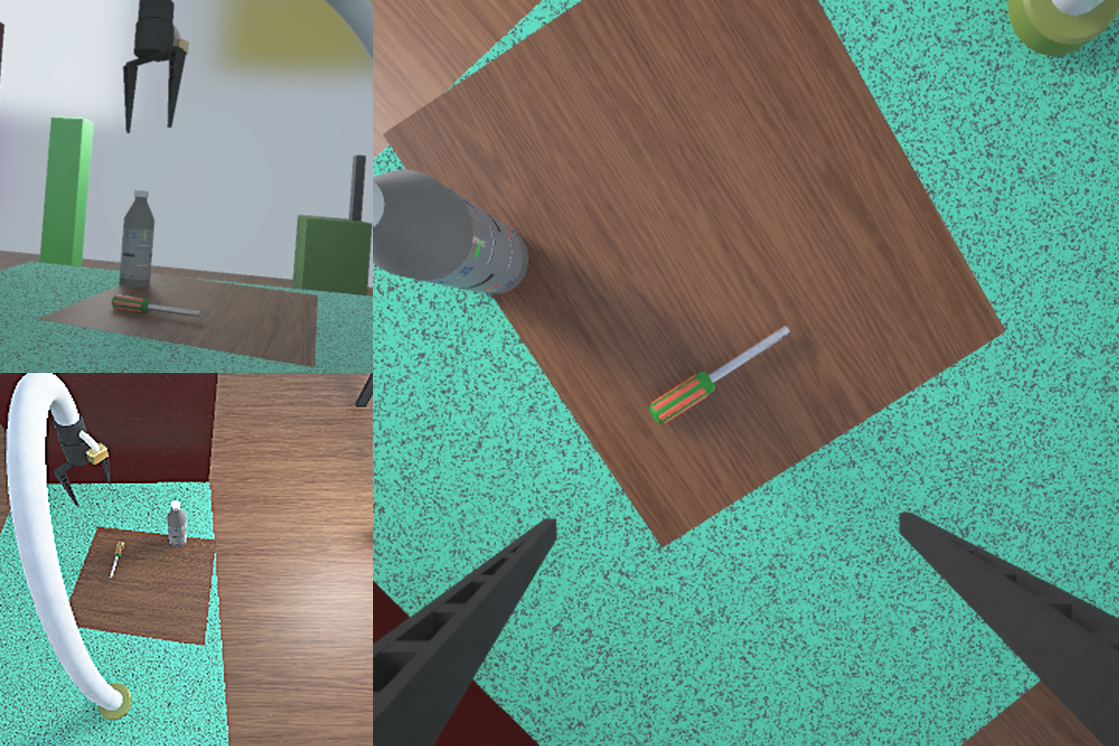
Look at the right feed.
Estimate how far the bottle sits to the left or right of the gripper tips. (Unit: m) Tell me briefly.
Roughly 0.17 m left.
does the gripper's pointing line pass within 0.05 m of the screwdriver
Yes
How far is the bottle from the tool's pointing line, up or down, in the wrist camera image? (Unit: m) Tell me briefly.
About 0.12 m up.
